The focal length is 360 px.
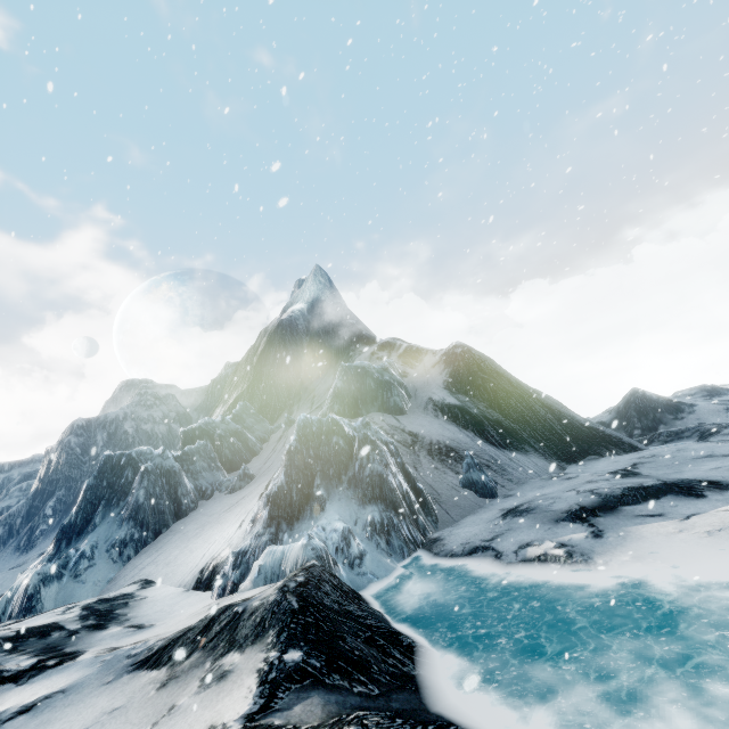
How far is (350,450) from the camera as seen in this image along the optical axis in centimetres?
1650

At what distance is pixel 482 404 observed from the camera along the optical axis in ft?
76.9

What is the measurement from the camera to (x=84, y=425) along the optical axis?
6234 cm

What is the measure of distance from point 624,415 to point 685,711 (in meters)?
34.3

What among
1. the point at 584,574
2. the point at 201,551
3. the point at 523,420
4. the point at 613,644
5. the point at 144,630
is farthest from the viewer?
the point at 523,420

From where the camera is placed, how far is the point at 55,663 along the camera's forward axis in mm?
7805

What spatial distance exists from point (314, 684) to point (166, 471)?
2171 centimetres

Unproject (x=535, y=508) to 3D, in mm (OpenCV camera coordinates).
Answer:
(5456, 4586, 11602)

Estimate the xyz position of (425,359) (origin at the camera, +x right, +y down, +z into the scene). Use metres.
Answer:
(5.35, -0.45, 32.00)

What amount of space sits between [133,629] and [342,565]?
5826mm

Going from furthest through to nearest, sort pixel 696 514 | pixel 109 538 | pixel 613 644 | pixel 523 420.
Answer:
pixel 523 420 > pixel 109 538 > pixel 696 514 > pixel 613 644

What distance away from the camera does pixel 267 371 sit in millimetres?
39781

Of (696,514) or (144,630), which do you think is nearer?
(696,514)

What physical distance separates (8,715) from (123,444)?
211ft

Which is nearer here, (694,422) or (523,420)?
(523,420)

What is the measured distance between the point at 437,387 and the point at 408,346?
9.45 m

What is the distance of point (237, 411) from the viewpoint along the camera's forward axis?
33688mm

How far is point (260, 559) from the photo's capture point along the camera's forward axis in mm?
10523

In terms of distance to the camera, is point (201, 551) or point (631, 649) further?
point (201, 551)

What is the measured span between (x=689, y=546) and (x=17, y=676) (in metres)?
13.9

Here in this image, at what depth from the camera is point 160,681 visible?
5.78 metres

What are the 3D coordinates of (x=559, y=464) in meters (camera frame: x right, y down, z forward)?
(10.53, 5.37, 19.64)

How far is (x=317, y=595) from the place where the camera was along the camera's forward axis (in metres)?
6.57
